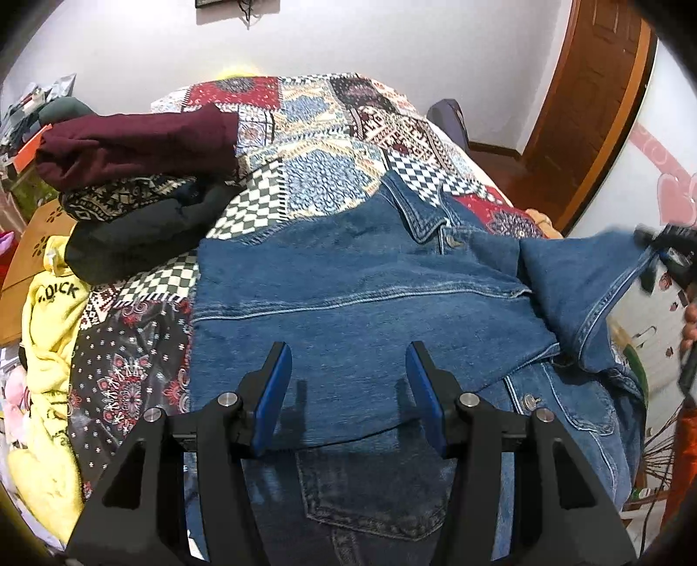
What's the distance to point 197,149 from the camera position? Depth: 24.1 cm.
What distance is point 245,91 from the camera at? It's 49.7 cm away.
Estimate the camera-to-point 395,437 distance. That's 13.7 cm.
